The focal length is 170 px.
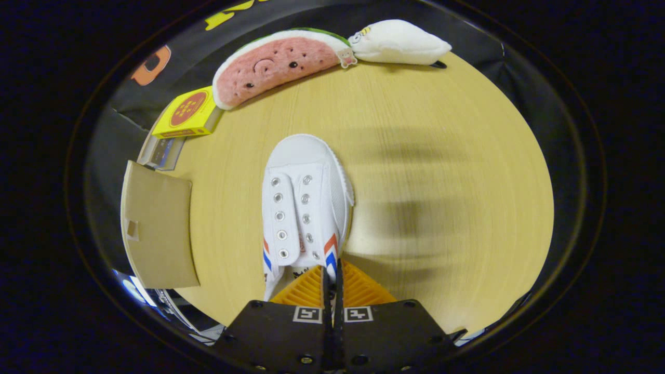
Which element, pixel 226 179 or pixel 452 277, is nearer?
pixel 452 277

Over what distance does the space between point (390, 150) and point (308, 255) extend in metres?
0.14

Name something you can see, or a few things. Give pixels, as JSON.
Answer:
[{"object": "white canvas lace-up shoe", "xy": [304, 200]}]

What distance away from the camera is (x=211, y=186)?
0.23 metres

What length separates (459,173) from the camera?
0.14m

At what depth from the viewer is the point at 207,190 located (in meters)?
0.23

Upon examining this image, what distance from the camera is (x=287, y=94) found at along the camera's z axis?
0.789 ft

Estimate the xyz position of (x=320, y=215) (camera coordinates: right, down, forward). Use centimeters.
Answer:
(-1.4, 2.3, 13.2)

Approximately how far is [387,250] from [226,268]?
216mm

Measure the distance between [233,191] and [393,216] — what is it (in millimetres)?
212

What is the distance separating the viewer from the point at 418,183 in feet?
0.49

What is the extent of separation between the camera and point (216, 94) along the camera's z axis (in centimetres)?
20.6

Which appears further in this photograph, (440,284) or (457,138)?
(457,138)

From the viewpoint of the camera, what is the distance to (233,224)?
191 mm

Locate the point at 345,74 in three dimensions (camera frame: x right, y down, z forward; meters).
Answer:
(0.015, -0.234, 0.221)

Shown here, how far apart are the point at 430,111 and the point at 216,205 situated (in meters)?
0.34

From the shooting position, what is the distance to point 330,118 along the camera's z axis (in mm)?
200

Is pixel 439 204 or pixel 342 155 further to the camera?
pixel 342 155
